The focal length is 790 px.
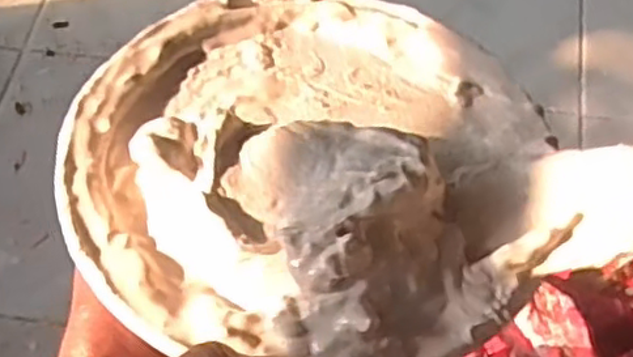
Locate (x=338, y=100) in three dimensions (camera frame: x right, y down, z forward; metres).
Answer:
(0.009, -0.031, 0.312)

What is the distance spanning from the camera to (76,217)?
10.34 inches

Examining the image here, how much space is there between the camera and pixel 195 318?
243mm

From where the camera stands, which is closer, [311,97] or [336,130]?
[336,130]

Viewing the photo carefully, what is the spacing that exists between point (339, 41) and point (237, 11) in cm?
4.5

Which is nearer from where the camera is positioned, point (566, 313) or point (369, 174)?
point (369, 174)

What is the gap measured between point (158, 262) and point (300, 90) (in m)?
0.095

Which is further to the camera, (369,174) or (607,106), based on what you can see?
(607,106)

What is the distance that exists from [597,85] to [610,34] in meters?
0.073

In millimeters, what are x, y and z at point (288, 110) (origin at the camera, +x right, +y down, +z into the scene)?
(-11, -26, 307)

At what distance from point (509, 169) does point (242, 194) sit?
0.095m

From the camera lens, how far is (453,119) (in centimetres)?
30.8

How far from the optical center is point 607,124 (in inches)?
31.18

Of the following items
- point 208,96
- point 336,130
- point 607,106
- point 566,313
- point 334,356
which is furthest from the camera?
point 607,106

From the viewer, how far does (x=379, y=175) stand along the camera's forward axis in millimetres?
250

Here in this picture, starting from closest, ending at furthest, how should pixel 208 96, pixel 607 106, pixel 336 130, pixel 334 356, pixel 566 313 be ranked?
pixel 334 356 < pixel 336 130 < pixel 208 96 < pixel 566 313 < pixel 607 106

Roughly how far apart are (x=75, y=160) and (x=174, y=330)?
77 millimetres

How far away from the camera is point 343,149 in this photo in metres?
0.267

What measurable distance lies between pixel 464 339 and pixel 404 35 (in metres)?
0.140

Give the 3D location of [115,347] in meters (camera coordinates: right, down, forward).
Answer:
(-0.063, 0.053, 0.245)

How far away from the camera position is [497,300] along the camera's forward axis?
0.250m

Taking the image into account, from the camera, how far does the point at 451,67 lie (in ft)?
1.055

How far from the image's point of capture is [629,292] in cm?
70.5
